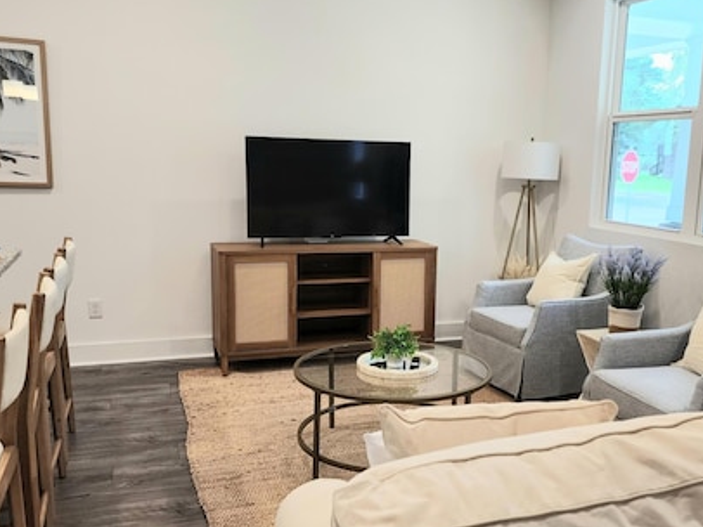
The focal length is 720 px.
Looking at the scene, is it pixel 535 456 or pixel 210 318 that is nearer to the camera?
pixel 535 456

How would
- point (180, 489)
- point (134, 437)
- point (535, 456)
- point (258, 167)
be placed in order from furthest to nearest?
point (258, 167), point (134, 437), point (180, 489), point (535, 456)

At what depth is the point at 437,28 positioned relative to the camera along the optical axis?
529 cm

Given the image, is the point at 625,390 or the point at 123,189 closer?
the point at 625,390

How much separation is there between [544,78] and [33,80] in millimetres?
3575

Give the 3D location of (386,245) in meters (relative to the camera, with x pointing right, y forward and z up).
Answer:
(0.25, 4.97, 0.12)

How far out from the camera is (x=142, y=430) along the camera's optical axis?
145 inches

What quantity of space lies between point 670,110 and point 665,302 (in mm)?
1208

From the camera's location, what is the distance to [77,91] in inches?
184

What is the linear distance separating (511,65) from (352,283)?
6.90ft

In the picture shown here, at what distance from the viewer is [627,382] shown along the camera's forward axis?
3.13 m

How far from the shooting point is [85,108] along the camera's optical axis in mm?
4690

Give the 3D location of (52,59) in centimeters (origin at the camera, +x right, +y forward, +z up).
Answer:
(-180, 461, 123)

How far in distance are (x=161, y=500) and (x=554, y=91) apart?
4.13 metres

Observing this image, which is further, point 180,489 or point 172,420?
point 172,420

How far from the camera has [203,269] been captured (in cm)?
500

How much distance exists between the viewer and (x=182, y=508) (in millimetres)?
2886

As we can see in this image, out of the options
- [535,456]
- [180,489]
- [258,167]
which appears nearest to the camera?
[535,456]

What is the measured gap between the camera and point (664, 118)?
4.48 m

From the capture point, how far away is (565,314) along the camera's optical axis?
403cm

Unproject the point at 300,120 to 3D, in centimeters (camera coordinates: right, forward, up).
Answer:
(-34, 506, 98)

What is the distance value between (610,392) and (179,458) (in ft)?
6.53

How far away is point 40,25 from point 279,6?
1.46 meters
